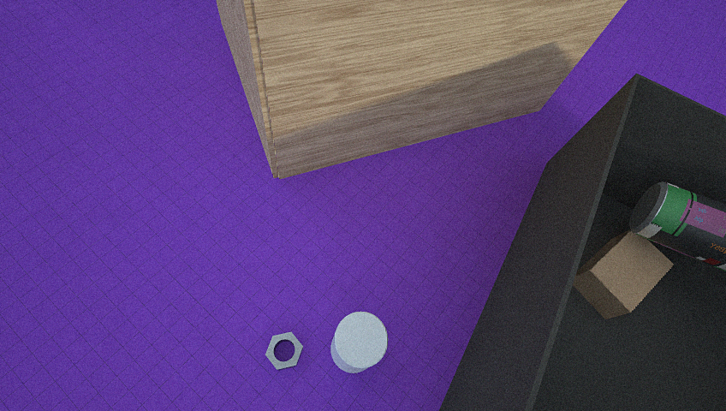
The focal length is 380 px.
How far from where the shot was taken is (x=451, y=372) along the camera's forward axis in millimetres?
399

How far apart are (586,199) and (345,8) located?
26.0cm

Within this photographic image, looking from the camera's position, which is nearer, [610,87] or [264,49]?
[264,49]

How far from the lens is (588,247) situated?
0.486 metres

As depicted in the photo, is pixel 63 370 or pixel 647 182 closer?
pixel 63 370

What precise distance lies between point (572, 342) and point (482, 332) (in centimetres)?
12.2

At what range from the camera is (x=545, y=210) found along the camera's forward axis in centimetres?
42.2

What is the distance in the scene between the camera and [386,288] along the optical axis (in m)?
0.431

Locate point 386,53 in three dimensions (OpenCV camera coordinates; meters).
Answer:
(0.022, -0.144, 0.357)

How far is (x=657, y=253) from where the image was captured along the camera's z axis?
0.446m

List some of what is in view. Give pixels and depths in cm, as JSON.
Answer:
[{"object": "nut", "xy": [276, 342], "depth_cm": 37.5}, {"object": "cylinder", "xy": [359, 342], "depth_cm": 33.0}, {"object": "box", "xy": [621, 274], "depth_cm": 42.6}]

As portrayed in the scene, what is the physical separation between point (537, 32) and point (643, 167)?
0.218 metres

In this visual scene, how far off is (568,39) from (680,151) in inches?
7.08

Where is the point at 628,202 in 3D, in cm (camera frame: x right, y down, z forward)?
(36.6, -0.4, 51.8)

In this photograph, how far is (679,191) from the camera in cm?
40.8

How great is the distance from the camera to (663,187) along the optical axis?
414 mm

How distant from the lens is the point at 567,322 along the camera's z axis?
0.436 m

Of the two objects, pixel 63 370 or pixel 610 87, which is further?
pixel 610 87
